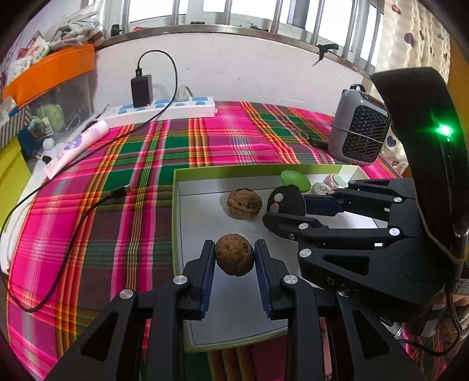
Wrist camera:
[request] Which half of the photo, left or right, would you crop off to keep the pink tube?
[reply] Right.
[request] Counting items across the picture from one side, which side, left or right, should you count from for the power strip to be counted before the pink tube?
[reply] Right.
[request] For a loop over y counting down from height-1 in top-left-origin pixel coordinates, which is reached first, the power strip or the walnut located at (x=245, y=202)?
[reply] The walnut.
